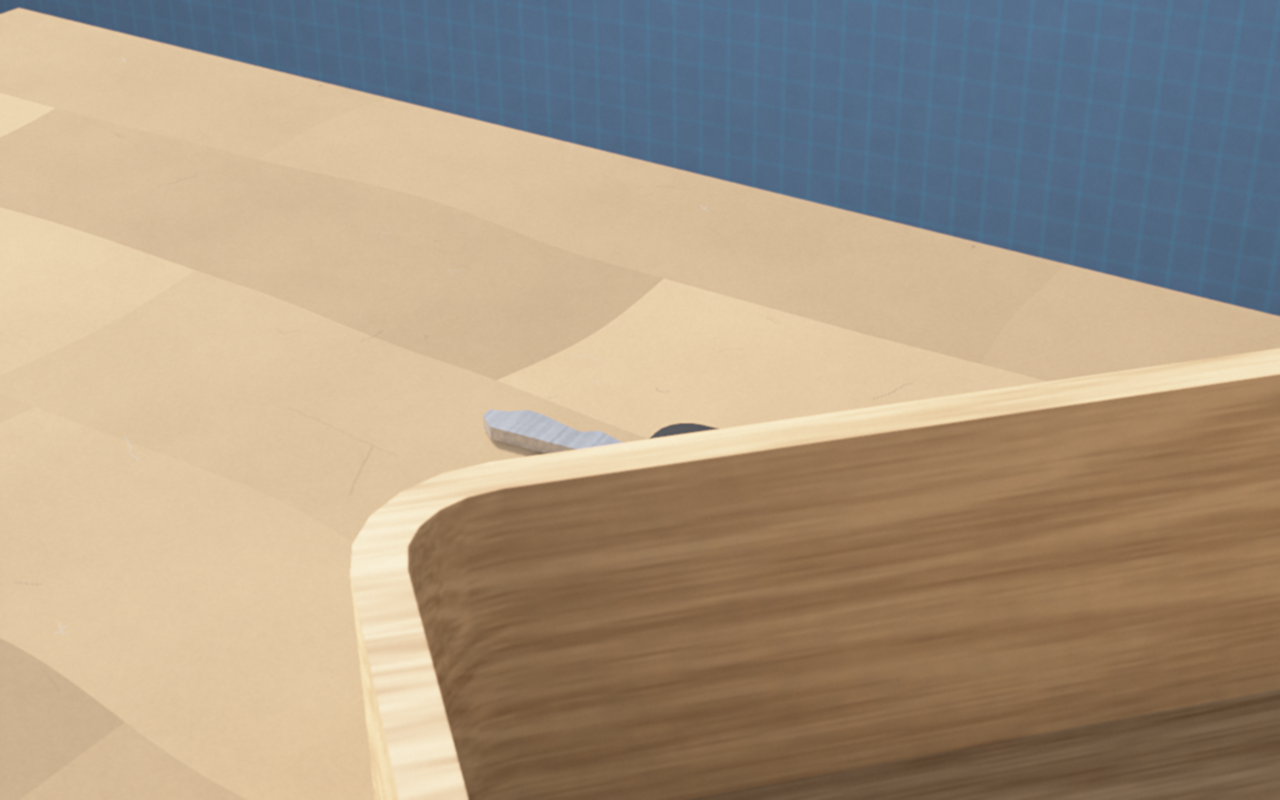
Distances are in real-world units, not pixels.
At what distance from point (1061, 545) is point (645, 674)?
0.173ft

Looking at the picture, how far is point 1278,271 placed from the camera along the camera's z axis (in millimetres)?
2358

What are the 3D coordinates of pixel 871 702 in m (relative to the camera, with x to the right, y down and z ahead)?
(0.028, 0.037, 0.232)

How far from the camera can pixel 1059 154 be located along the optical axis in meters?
2.433

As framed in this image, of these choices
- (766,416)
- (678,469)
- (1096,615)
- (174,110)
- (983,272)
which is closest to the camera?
(678,469)

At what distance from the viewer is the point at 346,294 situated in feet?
1.184

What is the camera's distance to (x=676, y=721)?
226 mm

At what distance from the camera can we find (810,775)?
0.235 meters

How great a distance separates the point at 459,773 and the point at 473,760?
0.056 m

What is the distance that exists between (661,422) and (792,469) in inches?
4.19

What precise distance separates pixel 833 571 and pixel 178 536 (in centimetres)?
11.6

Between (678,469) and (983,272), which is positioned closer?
(678,469)

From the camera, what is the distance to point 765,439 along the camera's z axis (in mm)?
212

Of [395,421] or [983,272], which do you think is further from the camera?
[983,272]

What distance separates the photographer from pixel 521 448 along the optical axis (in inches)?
12.23

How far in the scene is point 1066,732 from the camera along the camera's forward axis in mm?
242

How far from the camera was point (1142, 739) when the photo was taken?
0.241 metres

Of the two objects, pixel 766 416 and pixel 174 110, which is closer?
pixel 766 416

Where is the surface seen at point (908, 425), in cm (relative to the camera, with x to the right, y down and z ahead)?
(3.0, 0.3, 21.4)

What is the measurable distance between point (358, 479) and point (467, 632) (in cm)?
9.7

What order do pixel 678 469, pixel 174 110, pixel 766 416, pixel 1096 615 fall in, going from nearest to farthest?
pixel 678 469
pixel 1096 615
pixel 766 416
pixel 174 110

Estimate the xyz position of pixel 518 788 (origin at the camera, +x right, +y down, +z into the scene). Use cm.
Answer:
(-1.4, 4.6, 22.4)
